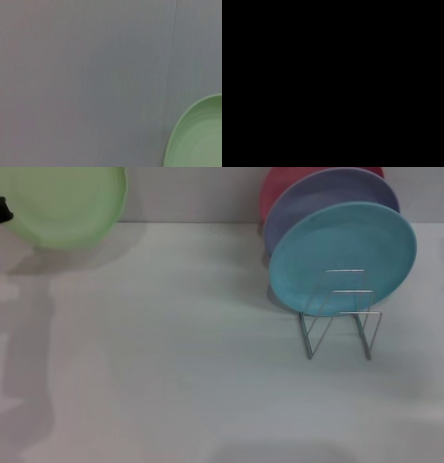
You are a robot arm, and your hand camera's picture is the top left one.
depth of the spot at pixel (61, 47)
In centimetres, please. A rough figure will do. 30 cm
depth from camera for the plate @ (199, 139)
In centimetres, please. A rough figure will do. 29 cm
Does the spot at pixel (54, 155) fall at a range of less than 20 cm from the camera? no
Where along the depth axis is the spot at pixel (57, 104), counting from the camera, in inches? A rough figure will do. 12 in
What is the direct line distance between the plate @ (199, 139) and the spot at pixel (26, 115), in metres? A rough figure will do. 0.24 m
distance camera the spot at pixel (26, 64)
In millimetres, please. 300 mm
